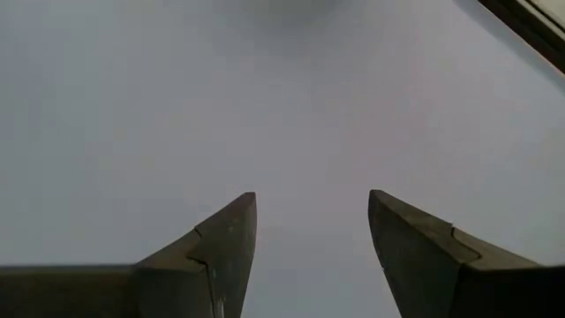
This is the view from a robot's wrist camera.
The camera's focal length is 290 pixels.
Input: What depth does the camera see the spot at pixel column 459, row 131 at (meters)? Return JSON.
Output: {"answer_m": 0.220}
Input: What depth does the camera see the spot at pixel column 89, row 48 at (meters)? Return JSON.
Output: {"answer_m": 0.197}
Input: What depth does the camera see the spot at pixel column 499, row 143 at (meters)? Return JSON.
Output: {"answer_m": 0.222}
